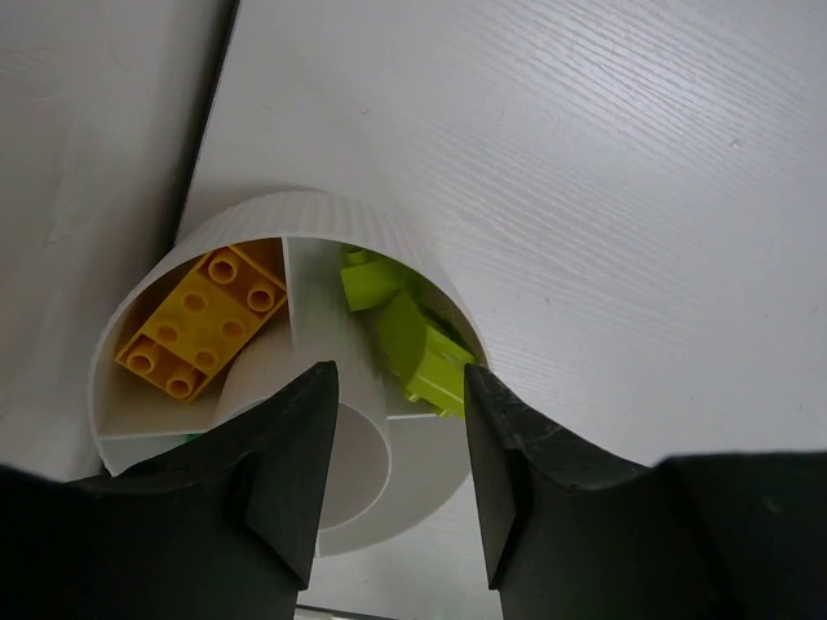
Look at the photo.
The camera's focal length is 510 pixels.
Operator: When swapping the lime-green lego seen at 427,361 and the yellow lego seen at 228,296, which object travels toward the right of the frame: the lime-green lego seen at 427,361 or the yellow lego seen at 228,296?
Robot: The yellow lego
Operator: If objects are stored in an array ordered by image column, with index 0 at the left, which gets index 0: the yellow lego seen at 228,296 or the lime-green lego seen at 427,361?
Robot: The yellow lego
